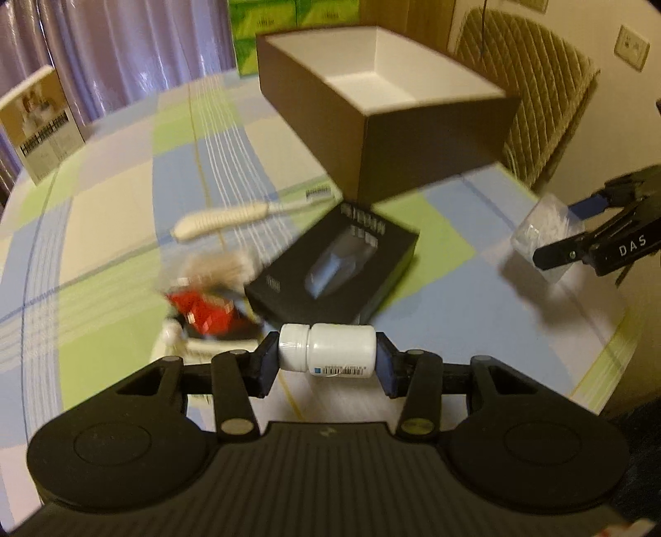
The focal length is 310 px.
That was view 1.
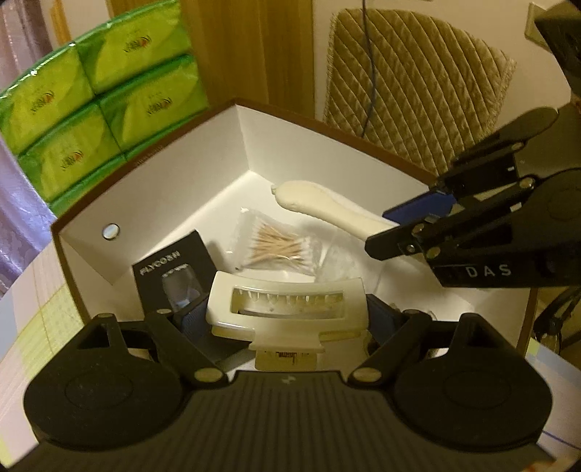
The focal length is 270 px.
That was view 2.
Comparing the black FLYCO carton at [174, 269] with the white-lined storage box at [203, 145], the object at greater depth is the white-lined storage box.
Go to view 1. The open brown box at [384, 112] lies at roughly 23.4 cm from the camera.
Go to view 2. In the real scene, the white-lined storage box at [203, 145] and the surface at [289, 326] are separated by 23.3 cm, point to point.
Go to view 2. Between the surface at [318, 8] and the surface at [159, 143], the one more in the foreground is the surface at [159, 143].
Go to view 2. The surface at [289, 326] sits 13.0 cm from the camera.
